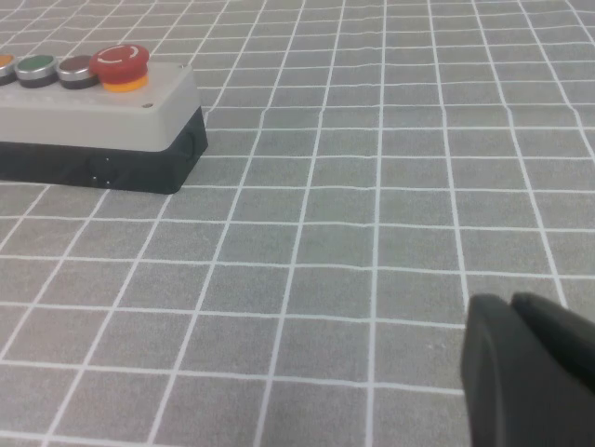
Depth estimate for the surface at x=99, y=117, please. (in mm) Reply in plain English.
That's 364mm.
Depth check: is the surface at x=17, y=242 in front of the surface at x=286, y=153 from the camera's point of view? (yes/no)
yes
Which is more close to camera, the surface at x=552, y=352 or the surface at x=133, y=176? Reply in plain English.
The surface at x=552, y=352 sits closer.
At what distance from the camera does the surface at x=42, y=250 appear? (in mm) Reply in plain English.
I'd say 361mm.
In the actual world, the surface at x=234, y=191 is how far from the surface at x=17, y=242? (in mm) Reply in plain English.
I get 145mm.
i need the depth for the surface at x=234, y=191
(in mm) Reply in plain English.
Roughly 392mm from the viewpoint.
